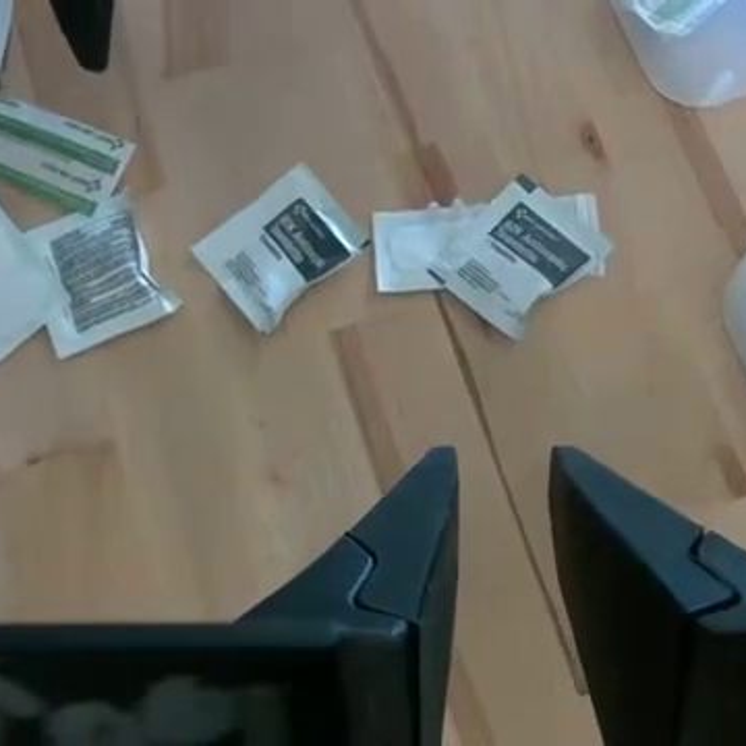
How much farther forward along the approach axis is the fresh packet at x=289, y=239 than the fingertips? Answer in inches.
~7 in

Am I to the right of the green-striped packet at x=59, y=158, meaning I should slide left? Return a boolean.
True

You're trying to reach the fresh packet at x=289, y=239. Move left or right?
Left

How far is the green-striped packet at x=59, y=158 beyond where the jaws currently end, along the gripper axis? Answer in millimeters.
~190 mm

